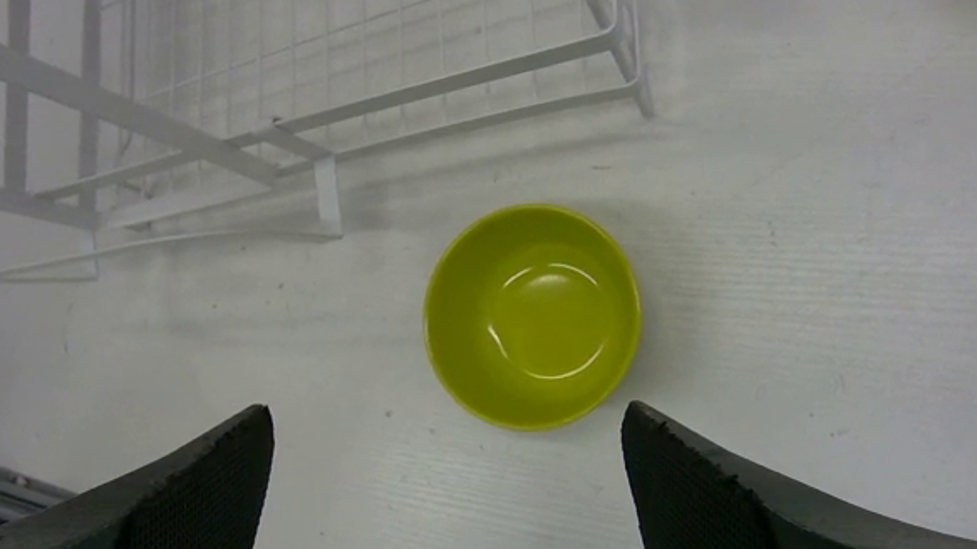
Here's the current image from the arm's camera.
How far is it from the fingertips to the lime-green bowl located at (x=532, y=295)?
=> 8.9 inches
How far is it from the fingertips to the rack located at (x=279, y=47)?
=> 16.2 inches
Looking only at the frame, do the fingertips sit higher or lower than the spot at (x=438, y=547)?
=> higher
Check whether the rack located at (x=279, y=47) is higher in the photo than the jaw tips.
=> yes
